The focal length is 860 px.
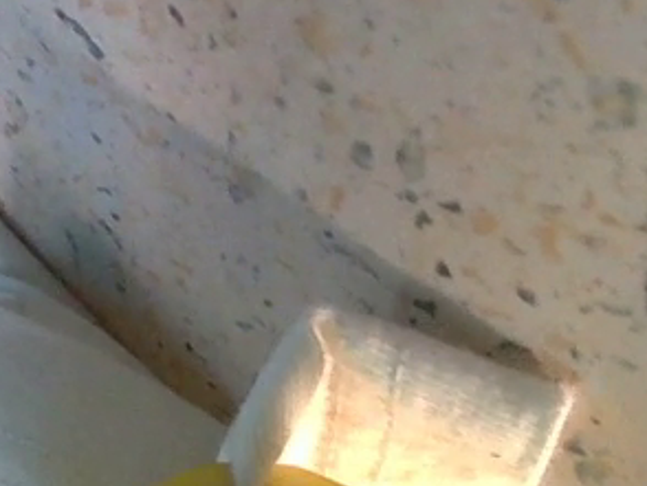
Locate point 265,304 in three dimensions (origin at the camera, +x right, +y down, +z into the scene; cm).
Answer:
(-0.7, 0.7, 10.2)

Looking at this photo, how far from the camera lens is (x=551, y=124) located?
63mm

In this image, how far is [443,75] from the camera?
0.217ft

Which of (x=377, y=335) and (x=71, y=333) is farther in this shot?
(x=71, y=333)

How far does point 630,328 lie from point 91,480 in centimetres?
7.5

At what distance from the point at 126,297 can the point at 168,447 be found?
0.075ft

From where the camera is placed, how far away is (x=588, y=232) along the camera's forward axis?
6.7cm

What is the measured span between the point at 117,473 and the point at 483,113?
0.244 feet

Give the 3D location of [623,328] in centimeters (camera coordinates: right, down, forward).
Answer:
(2.3, 0.7, 7.0)

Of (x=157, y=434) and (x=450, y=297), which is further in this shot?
(x=157, y=434)

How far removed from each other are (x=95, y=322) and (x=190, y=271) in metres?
0.04

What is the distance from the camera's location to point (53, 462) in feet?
0.38

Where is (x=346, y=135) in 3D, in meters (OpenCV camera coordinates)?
(0.002, -0.010, 0.077)

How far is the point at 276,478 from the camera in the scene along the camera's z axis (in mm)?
87

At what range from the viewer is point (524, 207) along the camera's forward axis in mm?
69

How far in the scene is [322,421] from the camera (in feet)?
0.31

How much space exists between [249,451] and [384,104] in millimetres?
38

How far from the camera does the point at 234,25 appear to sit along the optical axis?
0.08 metres

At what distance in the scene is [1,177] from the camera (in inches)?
5.10

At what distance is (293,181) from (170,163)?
0.063 ft

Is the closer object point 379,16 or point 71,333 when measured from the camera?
point 379,16

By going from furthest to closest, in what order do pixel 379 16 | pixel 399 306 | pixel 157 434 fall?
1. pixel 157 434
2. pixel 399 306
3. pixel 379 16

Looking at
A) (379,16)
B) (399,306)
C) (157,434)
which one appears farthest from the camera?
(157,434)
